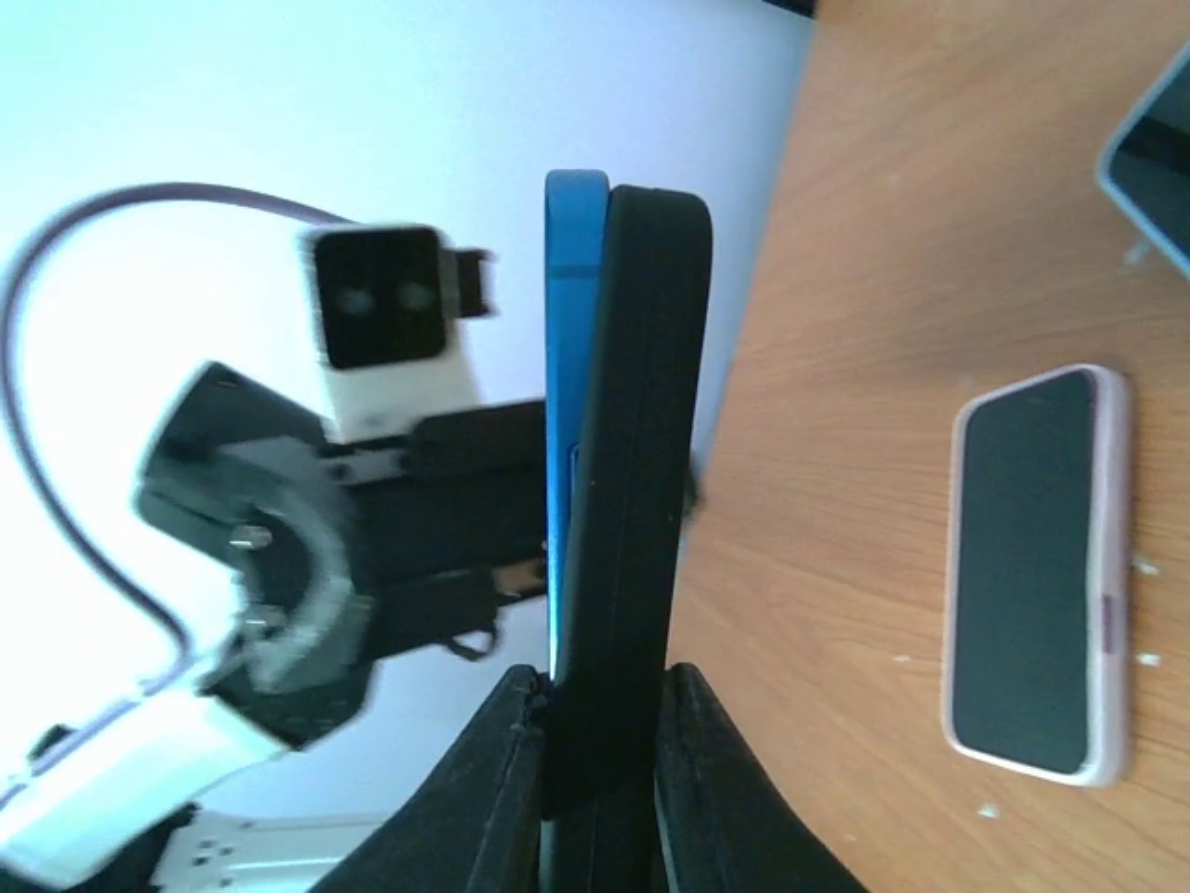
**How far off is the phone located at (1034, 661) from whoever took this picture?**
~26.3 cm

**Longest side of the phone located at (1034, 661) — how long?**
~15.0 cm

